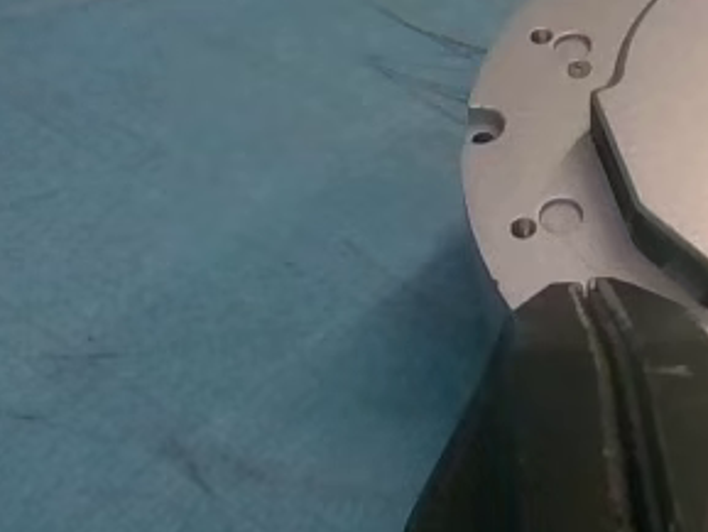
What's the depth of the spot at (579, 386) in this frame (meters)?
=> That's 0.074 meters.
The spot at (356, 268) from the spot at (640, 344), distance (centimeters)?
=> Around 7.2 centimeters.
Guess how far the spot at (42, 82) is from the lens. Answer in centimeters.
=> The depth is 17.8 centimeters.
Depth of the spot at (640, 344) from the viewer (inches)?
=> 3.1 inches, roughly.
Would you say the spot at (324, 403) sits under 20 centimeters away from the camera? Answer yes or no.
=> Yes.
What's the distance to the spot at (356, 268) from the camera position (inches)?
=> The spot at (356, 268) sits about 5.8 inches away.
